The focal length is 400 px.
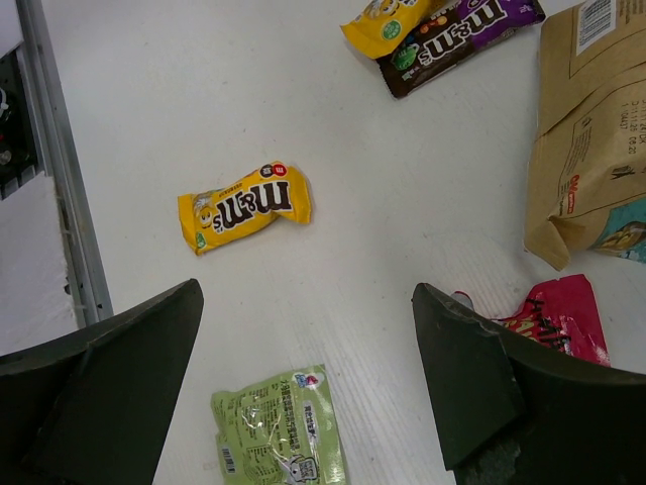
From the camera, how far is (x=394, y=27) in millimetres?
324

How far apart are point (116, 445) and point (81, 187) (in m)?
0.445

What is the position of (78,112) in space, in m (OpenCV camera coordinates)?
(-0.304, -0.168, 0.484)

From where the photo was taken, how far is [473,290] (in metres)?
0.286

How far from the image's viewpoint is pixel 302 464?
286 mm

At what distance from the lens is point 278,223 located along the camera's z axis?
13.89 inches

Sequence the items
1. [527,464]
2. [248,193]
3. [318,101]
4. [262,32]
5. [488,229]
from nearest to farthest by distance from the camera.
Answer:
[527,464], [488,229], [248,193], [318,101], [262,32]

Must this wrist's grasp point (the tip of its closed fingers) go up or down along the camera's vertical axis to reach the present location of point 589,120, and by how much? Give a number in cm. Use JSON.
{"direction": "up", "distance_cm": 8.5}

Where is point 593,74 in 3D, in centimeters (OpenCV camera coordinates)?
(15.1, -9.7, 21.9)

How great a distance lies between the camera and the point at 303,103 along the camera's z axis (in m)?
0.374

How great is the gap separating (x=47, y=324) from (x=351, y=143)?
0.365 m

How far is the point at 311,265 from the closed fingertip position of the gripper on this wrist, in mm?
183

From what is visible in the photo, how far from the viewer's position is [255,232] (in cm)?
35.8

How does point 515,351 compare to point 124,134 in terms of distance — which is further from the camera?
point 124,134

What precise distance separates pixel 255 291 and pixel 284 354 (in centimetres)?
6.0

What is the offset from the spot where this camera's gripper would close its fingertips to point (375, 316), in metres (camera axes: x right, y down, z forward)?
(0.047, 0.036, 0.155)

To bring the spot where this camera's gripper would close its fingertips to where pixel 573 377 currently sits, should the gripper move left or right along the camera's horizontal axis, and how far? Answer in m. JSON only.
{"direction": "right", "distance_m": 0.047}

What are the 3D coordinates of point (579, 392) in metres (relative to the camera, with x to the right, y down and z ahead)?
(0.036, 0.020, 0.054)

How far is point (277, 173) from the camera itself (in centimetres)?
33.2

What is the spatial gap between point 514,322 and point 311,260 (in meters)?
0.160

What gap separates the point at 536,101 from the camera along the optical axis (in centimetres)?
30.2

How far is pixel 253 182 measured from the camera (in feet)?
1.088

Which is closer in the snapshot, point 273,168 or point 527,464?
point 527,464

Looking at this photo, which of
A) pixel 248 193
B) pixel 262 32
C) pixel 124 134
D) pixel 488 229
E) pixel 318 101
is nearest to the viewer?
pixel 488 229

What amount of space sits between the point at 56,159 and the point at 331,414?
44.7 cm

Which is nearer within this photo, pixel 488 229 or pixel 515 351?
pixel 515 351

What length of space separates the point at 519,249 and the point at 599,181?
0.320 ft
